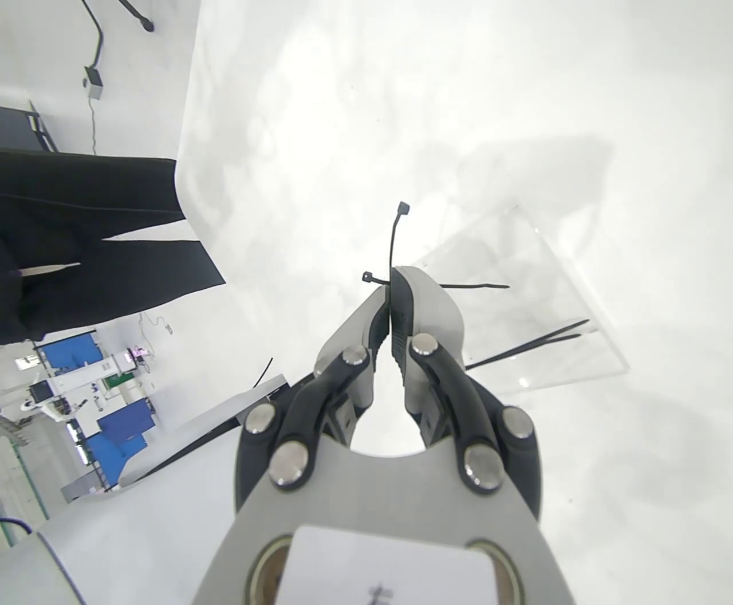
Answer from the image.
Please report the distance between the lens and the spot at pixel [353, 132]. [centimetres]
19.4
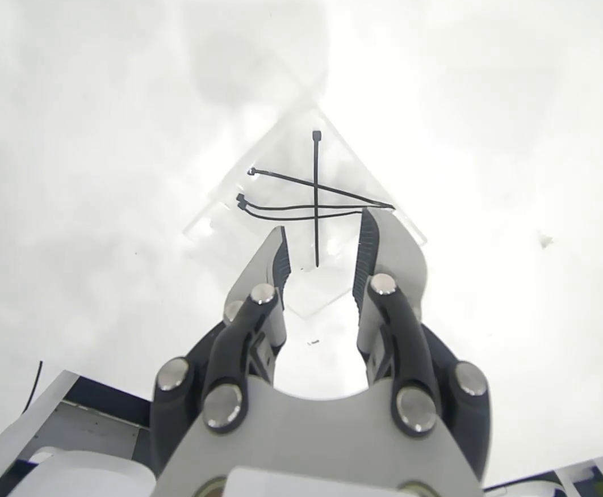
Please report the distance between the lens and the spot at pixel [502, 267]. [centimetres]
18.4
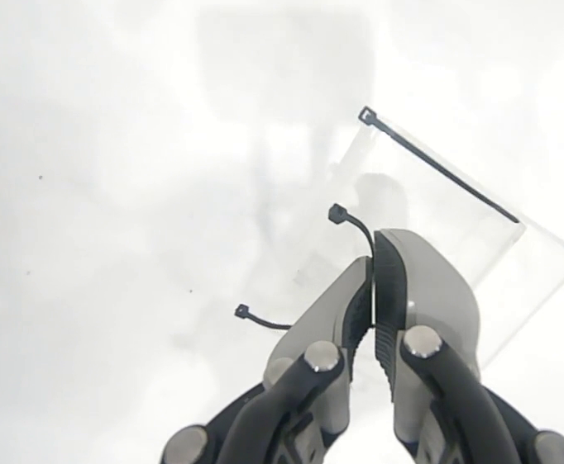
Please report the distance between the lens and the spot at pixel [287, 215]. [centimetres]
17.5
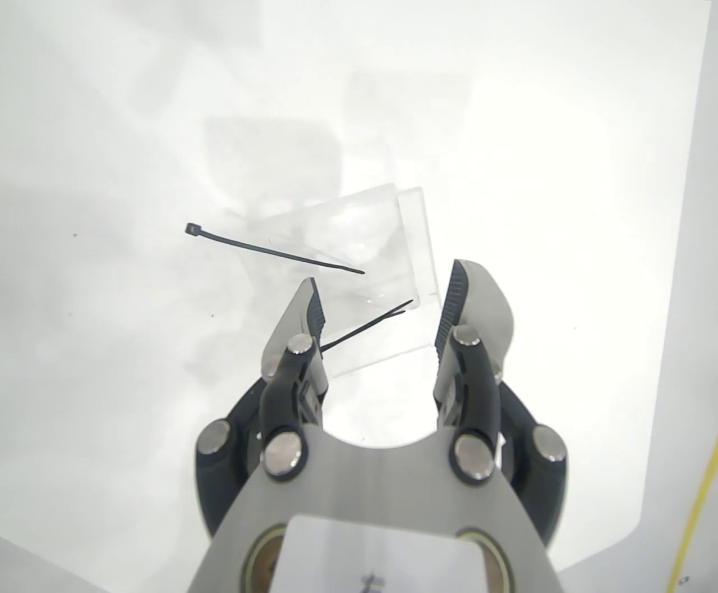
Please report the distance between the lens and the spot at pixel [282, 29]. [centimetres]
12.4
